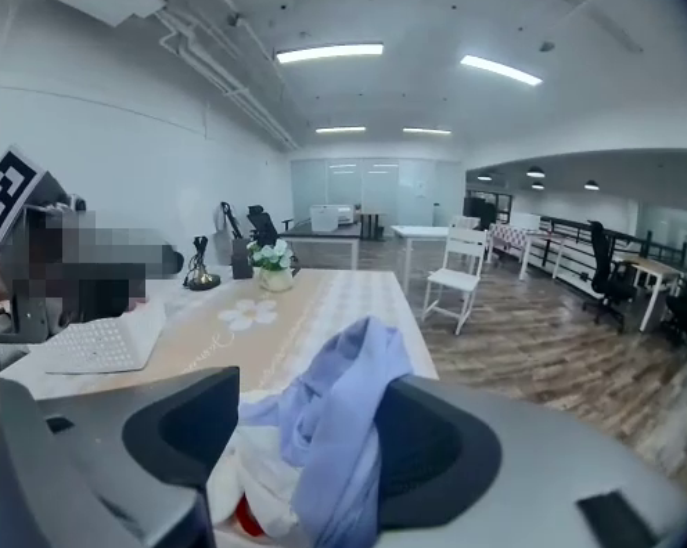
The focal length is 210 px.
In this photo, does the point at x=479, y=262 lie less than 0.89 m from the point the shot was taken from? no
In this photo, does the point at x=391, y=151 lie less than 10 m from the point the shot was taken from? yes
In this photo, does the point at x=380, y=237 lie less than 3 m from the point the shot was taken from? no
In this photo, does the point at x=452, y=101 lie less than 8 m from the point the shot was taken from? yes
